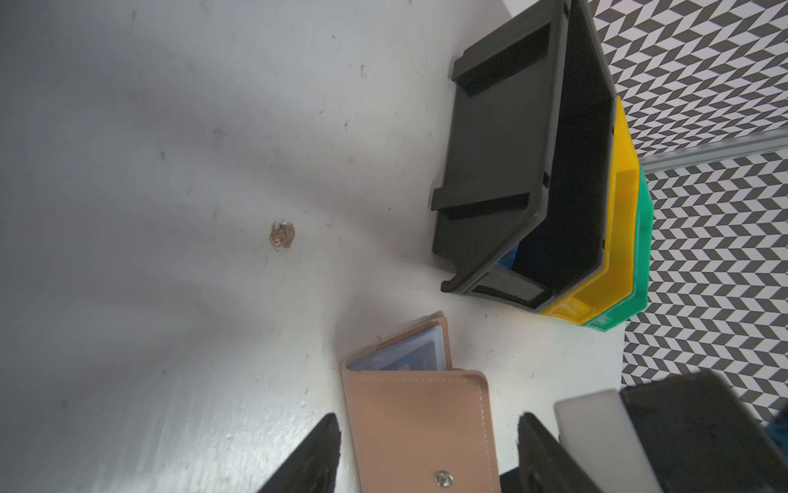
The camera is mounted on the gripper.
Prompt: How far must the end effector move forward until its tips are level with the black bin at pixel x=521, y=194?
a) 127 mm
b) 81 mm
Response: b

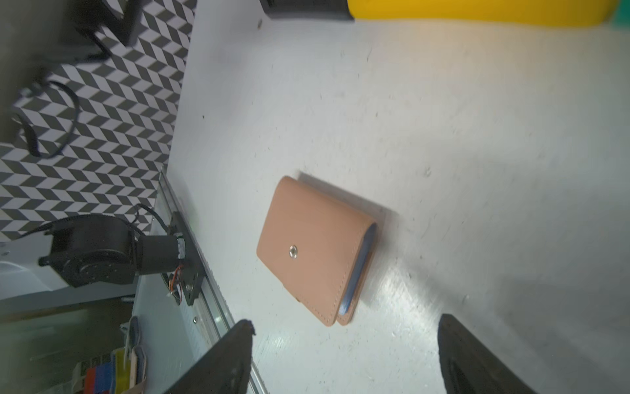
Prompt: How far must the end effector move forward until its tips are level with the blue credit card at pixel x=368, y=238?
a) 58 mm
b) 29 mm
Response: a

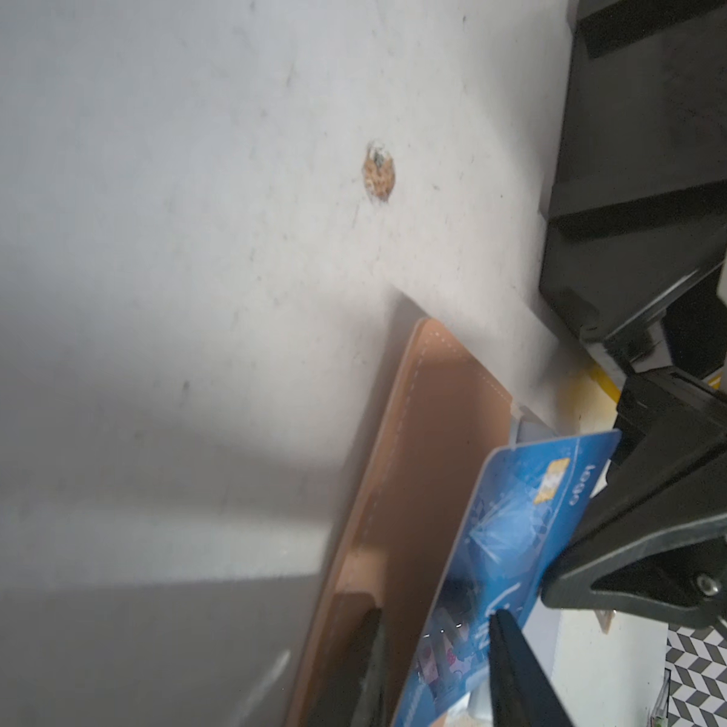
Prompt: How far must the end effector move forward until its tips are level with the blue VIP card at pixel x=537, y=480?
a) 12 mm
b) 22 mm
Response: b

